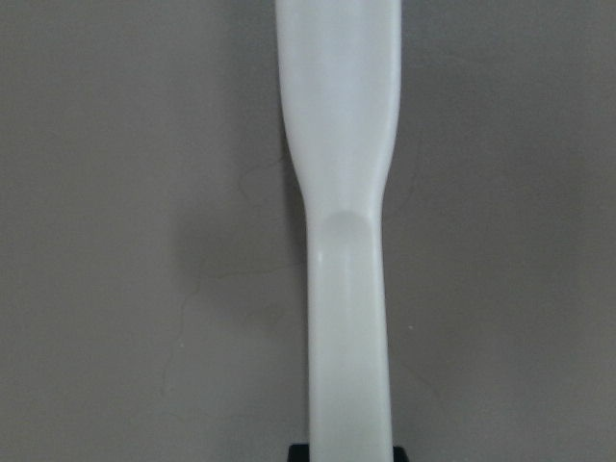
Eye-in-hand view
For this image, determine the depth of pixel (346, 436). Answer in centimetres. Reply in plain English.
Depth: 12.8 centimeters.
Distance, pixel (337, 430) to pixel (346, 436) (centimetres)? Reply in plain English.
The distance is about 0.3 centimeters.
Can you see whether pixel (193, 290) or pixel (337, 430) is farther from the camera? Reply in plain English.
Farther: pixel (193, 290)
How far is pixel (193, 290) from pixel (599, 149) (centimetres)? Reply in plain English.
Around 19.5 centimeters, point to point.
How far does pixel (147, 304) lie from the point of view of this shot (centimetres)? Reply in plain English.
21.6 centimeters or so.
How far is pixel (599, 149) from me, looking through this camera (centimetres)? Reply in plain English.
19.5 centimeters, roughly.
